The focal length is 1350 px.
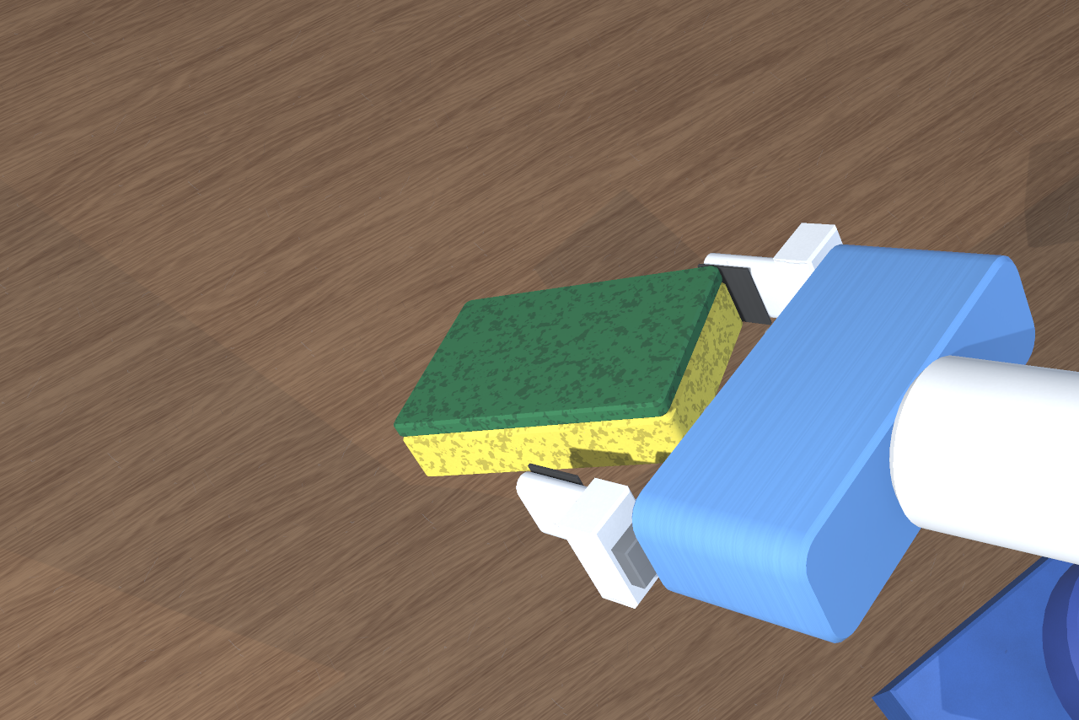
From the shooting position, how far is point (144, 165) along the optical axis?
5.379 ft

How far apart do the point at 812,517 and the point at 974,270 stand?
96mm

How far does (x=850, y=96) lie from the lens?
1.860 m

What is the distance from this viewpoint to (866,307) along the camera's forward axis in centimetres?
38.7

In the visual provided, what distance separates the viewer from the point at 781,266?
43.3cm

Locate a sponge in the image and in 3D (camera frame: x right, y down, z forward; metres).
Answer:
(573, 375), at (0.011, 0.005, 0.436)

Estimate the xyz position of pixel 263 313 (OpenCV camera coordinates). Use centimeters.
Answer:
(-32.5, -5.5, 159.3)

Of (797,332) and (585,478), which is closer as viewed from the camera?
(797,332)

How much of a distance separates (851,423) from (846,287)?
60 millimetres

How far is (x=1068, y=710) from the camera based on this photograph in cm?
76.1

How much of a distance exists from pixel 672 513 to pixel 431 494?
1.200 m

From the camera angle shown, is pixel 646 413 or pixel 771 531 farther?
pixel 646 413

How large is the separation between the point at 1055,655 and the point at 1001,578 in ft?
2.967

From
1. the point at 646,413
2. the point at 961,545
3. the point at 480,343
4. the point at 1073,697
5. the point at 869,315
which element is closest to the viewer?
the point at 869,315

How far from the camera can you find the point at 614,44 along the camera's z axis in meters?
1.826

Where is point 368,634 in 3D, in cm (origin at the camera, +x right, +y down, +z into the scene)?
(-18.6, 29.8, 147.1)

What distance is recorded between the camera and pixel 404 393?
5.197 feet

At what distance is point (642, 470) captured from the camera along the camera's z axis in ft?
5.240
